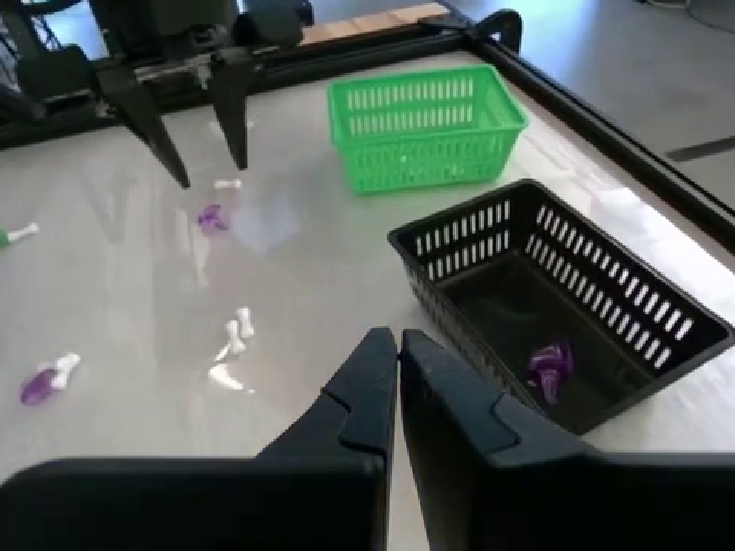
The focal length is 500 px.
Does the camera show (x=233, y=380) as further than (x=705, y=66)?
No

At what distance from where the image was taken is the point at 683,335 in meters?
0.256

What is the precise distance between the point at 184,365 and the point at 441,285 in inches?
6.84

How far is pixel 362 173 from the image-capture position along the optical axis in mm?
401

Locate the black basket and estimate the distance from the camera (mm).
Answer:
(568,299), 319 mm

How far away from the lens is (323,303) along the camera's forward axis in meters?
0.337

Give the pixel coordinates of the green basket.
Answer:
(426,124)

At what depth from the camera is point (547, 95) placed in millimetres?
499

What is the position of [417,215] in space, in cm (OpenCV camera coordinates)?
(3.9, -4.8, 39.6)

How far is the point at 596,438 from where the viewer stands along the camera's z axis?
26.1 centimetres

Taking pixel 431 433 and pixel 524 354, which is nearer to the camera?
pixel 431 433

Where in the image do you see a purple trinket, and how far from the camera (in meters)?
(547,368), 0.288 meters

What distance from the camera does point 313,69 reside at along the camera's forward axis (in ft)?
1.892

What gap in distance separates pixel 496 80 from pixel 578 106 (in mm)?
99

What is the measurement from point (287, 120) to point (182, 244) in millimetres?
200

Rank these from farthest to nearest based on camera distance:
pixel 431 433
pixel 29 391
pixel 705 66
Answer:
pixel 705 66
pixel 29 391
pixel 431 433

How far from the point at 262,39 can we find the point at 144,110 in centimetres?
9.5

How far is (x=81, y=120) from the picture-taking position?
1.730 feet

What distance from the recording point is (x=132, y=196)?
1.448ft

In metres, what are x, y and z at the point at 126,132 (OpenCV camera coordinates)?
(-0.261, -0.155, 0.529)
